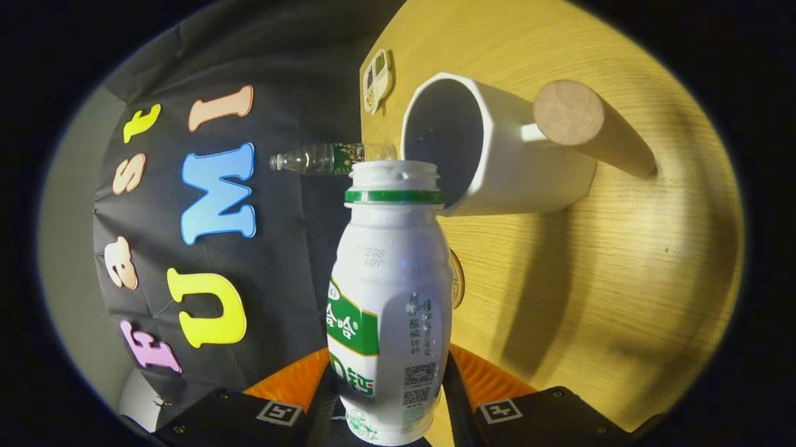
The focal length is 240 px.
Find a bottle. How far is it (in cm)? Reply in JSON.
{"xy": [389, 308], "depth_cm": 8.0}
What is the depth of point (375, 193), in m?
0.081
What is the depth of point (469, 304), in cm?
26.4
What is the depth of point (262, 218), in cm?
64.6
